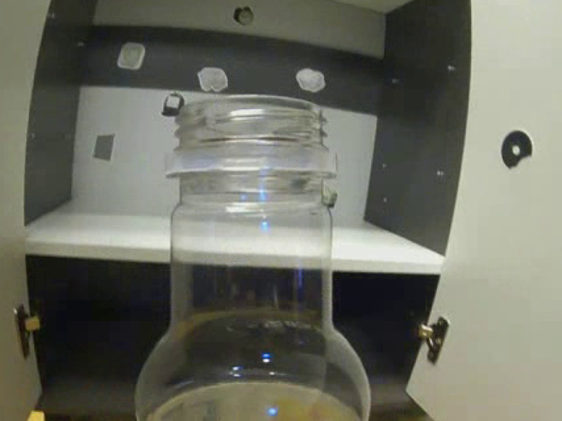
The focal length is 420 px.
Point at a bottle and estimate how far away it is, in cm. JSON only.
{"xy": [253, 392], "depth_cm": 9.3}
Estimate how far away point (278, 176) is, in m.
0.09
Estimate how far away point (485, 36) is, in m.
0.37
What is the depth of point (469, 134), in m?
0.41
